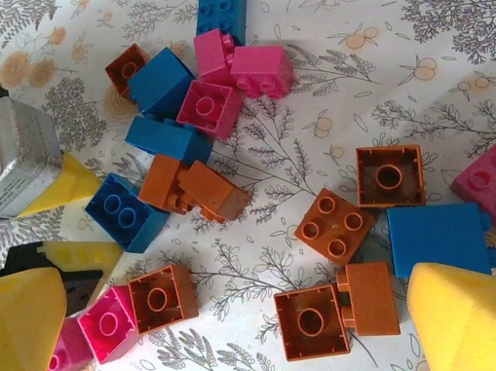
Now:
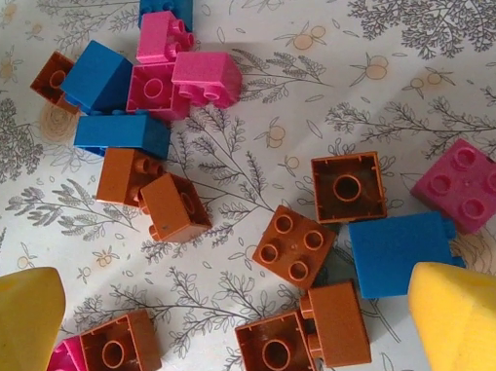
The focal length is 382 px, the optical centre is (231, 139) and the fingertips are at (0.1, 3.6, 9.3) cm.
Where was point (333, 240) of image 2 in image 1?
[372, 224]
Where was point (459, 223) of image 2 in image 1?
out of view
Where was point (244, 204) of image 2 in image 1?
[288, 186]
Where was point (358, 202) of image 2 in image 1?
[398, 190]
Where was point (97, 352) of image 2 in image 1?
[143, 297]
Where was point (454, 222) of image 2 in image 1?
[491, 215]
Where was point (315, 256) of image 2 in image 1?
[353, 236]
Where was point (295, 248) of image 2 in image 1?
[335, 228]
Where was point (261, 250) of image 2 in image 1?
[303, 227]
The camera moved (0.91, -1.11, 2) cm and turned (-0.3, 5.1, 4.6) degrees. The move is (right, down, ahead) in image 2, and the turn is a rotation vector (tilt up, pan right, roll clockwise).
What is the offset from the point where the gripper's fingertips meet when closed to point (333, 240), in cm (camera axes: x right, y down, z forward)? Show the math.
In image 1: (372, 224)
Lens distortion: small
Without the rotation = (372, 224) rotated by (0.3, -5.1, -4.6) degrees = (340, 210)
Parallax in y = 210 - 240 = -30 px
Pixels from centre = 210 - 139 = 71 px
Depth = (focal length * move down - pixels from centre * move ahead) / parallax = (382 * (-1.11) - 71 * 2) / (-30) = (-424.02 - 142) / (-30) = -566.02 / (-30) = 18.9 cm
Right of the camera = (x - centre x) * depth / focal length = (333 - 231) * 18.9 / 382 = 5.0 cm
Down from the camera = (y - centre y) * depth / focal length = (240 - 139) * 18.9 / 382 = 5.0 cm
Offset = (right, down, depth) - fingertips = (5.0, 5.0, 18.9) - (0.1, 3.6, 9.3) = (4.9, 1.4, 9.6) cm
Between the fingers? no
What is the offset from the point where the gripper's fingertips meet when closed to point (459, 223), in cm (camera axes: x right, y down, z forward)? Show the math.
In image 1: out of view, so can't triangulate
Depth ≈ 16.9 cm
Right of the camera = (x - centre x) * depth / focal length = (459 - 231) * 16.9 / 382 = 10.1 cm
Down from the camera = (y - centre y) * depth / focal length = (223 - 139) * 16.9 / 382 = 3.7 cm
Offset = (right, down, depth) - fingertips = (10.1, 3.7, 16.9) - (0.1, 3.6, 9.3) = (10.0, 0.1, 7.6) cm
Between the fingers? no
